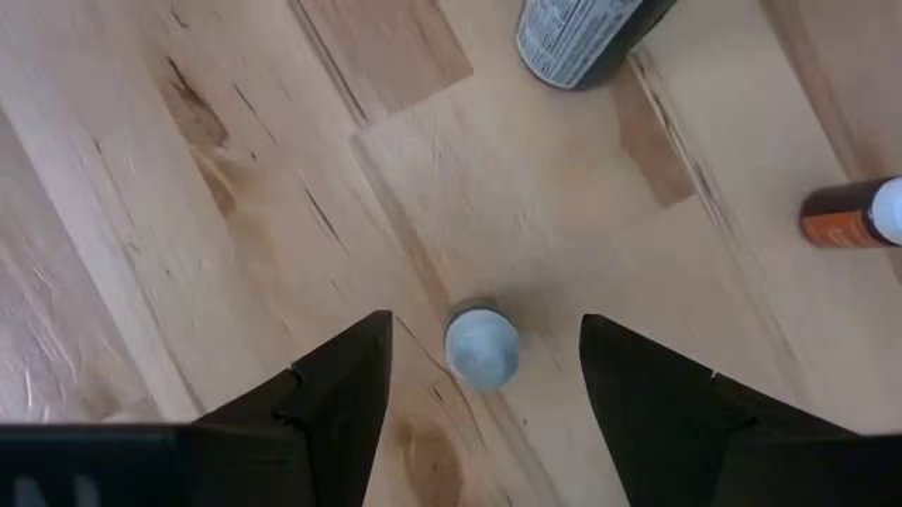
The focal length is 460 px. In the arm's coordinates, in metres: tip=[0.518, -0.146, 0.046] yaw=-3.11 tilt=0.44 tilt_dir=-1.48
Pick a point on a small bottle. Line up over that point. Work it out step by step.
Small bottle: pixel (850, 218)
Going straight down, the gripper lands at: (496, 337)
Gap right in the picture ≈ 0.095 m
Gap up in the picture ≈ 0.029 m
Picture right, in the arm's axes = (cos(yaw), sin(yaw)) = (cos(-3.11), sin(-3.11)) = (-1.000, -0.032)
Picture up, in the arm's axes = (-sin(yaw), cos(yaw)) = (0.032, -1.000)
Move = gap right × picture right + gap up × picture up = 0.095 × (-1.000, -0.032) + 0.029 × (0.032, -1.000) = (-0.094, -0.032) m
Goal = tip + move = (0.518, -0.146) + (-0.094, -0.032) = (0.424, -0.178) m
Distance to move = √((-0.094)² + (-0.032)²) = 0.099 m
Lined up before the move (within 0.02 m)? 0.099 ≥ 0.02, so no
